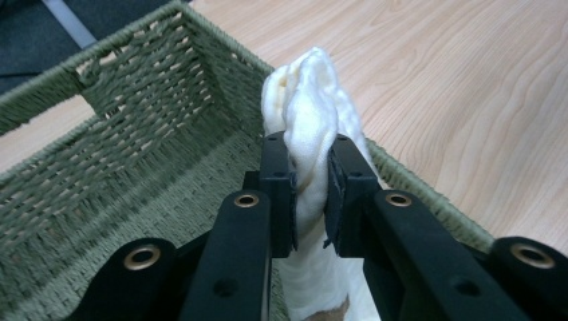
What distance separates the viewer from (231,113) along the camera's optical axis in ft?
0.918

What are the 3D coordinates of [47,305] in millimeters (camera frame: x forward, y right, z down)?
(213, -175, 107)

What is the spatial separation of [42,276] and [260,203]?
24.6 centimetres

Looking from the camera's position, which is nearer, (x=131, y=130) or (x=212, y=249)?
(x=212, y=249)

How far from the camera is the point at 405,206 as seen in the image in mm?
72

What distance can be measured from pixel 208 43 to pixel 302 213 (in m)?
0.151

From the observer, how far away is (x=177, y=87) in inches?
9.48

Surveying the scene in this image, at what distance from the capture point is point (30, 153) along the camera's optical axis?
0.272 meters

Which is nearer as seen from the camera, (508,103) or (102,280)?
(102,280)

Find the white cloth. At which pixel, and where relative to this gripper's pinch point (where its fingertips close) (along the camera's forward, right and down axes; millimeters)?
(308, 127), offset (-11, -1, -13)

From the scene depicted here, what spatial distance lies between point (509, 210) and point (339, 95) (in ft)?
0.763

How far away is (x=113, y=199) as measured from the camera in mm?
249

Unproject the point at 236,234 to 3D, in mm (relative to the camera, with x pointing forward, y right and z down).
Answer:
(63, -10, 16)

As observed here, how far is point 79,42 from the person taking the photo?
121.4cm

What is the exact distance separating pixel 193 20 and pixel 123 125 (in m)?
0.098

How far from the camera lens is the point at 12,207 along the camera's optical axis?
7.97 inches

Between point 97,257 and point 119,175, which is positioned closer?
point 97,257

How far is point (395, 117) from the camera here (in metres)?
0.300
